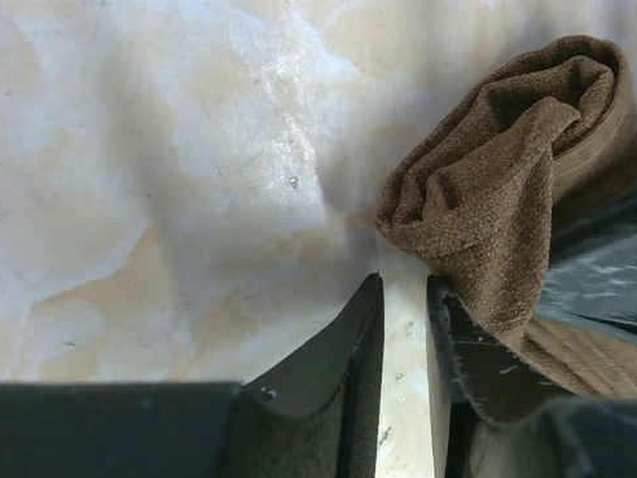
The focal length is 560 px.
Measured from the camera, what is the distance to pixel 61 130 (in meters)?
0.112

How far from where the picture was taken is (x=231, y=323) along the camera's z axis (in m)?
0.138

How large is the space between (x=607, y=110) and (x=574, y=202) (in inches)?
1.09

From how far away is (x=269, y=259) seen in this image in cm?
13.8

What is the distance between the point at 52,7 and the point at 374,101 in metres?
0.069

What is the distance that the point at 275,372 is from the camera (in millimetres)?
89

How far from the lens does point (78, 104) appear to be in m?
0.112

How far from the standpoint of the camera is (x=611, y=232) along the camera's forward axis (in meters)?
0.134

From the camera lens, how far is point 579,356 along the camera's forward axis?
0.575 ft

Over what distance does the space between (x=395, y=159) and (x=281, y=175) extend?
3.1 centimetres

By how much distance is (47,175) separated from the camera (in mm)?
113

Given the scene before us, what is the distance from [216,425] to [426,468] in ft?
0.550

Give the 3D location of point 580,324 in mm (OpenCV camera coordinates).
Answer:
(72, 24, 146)

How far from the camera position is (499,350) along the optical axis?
92mm

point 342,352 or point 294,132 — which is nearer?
point 342,352

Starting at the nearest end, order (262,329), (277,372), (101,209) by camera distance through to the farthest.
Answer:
(277,372)
(101,209)
(262,329)

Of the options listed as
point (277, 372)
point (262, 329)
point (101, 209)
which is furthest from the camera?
point (262, 329)

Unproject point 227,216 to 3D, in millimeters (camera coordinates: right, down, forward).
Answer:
(-20, -5, 130)

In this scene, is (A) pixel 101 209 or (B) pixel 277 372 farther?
(A) pixel 101 209

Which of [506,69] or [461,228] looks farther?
[506,69]

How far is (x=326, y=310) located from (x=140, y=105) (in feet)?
0.220

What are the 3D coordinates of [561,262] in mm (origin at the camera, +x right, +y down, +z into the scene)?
(63, 6, 138)
